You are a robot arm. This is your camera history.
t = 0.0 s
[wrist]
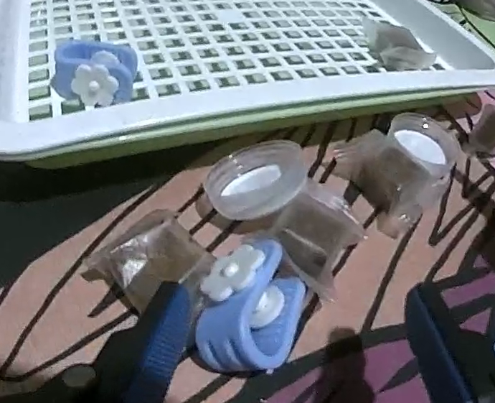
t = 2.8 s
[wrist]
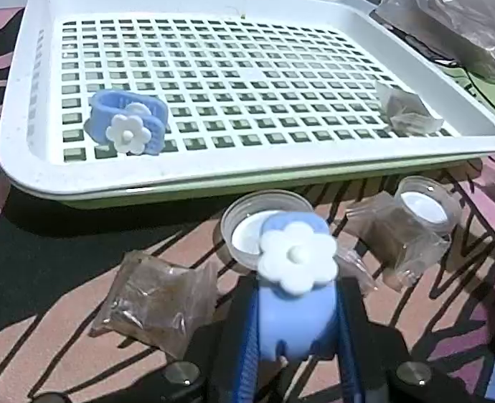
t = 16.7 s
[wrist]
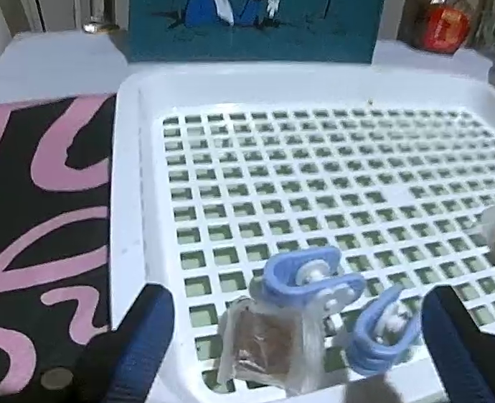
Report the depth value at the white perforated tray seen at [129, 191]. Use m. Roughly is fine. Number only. 0.20
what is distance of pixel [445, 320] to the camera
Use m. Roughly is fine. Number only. 0.10
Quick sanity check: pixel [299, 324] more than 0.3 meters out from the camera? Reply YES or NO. NO.
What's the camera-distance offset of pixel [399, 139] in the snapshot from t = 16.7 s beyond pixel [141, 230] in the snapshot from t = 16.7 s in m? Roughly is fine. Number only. 0.12
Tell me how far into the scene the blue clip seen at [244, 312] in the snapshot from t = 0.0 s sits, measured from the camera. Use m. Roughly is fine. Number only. 0.12
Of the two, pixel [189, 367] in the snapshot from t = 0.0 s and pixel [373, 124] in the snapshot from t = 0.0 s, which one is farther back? pixel [373, 124] in the snapshot from t = 0.0 s
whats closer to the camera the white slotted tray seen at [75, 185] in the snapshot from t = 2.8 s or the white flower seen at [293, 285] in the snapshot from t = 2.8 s white flower
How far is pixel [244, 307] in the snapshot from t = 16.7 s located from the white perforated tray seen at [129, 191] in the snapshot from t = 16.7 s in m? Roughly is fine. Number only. 0.08
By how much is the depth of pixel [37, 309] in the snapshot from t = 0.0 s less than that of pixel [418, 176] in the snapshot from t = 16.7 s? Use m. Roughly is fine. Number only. 0.13
